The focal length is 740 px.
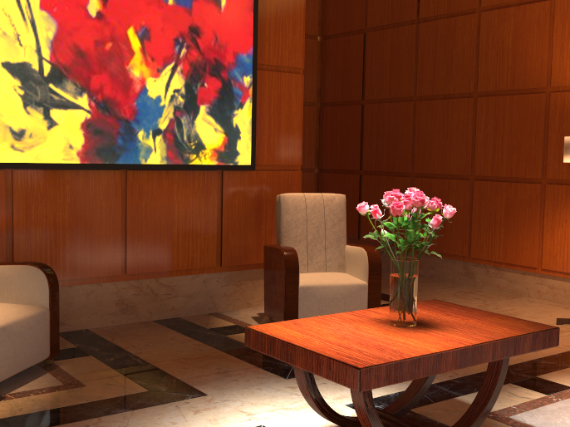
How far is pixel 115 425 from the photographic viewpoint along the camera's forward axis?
3381 mm

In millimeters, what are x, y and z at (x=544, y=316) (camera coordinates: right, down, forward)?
(2087, 832, 5920)

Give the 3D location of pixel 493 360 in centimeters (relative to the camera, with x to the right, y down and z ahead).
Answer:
(84, 59, 295)

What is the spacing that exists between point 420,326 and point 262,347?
0.70 meters

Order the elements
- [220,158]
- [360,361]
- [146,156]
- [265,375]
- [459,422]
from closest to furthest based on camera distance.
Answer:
[360,361] → [459,422] → [265,375] → [146,156] → [220,158]

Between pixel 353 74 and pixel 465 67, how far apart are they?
1.65 m

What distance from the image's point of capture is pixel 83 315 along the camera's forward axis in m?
5.18

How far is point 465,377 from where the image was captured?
4238 mm

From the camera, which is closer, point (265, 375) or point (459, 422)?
point (459, 422)

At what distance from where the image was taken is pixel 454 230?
735 centimetres

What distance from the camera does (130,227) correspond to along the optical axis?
530cm

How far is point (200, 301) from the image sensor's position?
5731mm

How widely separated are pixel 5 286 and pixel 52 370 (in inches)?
22.2

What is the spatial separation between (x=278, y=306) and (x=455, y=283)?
110 inches

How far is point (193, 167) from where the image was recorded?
548cm

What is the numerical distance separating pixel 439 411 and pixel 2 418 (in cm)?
210

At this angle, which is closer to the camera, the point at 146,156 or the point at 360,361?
the point at 360,361

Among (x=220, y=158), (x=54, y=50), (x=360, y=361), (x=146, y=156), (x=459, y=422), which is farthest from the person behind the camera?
(x=220, y=158)

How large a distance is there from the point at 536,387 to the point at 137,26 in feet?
11.4

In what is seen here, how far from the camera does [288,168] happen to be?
6.11 metres

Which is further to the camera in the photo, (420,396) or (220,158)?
(220,158)

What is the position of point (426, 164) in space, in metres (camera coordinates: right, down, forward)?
(1.47, -0.50, 7.63)

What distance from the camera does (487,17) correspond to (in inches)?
274
